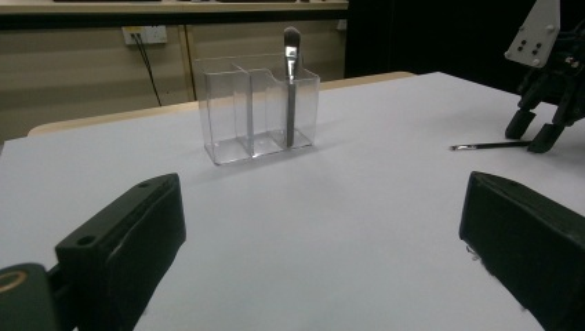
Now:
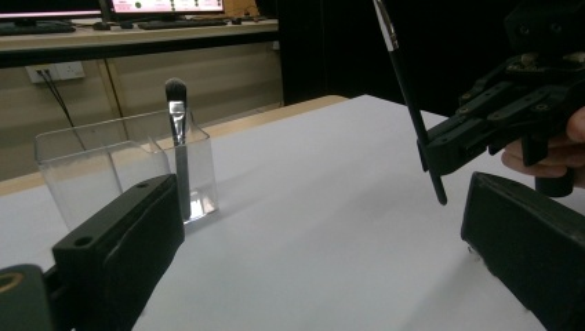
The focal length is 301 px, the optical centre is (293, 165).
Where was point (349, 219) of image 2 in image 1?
[429, 164]
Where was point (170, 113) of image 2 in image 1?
[286, 56]
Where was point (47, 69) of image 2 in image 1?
[139, 33]
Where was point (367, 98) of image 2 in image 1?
[440, 75]
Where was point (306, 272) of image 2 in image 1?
[395, 193]
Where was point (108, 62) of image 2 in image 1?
[187, 30]
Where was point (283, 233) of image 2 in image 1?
[371, 166]
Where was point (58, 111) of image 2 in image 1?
[144, 71]
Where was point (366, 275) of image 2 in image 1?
[447, 201]
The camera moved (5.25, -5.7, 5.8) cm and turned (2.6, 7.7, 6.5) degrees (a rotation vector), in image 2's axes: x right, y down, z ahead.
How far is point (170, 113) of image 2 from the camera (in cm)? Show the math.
In image 1: (286, 56)
Lens distortion: small
Corrected for the turn = (286, 56) rotated by (-2.6, -7.7, -6.5) degrees = (234, 73)
Shift in x = 234 − 170 = 64 px
Pixels from centre = 234 − 293 = -59 px
Depth = (focal length × move right − pixels from centre × move ahead) / shift = (301 × 5.25 − (-59) × 5.8) / 64 = (1580.25 − (-342.2)) / 64 = 1922.45 / 64 = 30.0 cm
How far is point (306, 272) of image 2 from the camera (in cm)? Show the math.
In image 1: (395, 193)
Lens distortion: small
Corrected for the turn = (395, 193) rotated by (-2.6, -7.7, -6.5) degrees = (355, 196)
Shift in y = 196 − 272 = -76 px
Pixels from centre = 196 − 165 = 31 px
Depth = (focal length × move down − pixels from centre × move ahead) / shift = (301 × (-5.7) − 31 × 5.8) / (-76) = (-1715.7 − 179.8) / (-76) = -1895.5 / (-76) = 24.9 cm
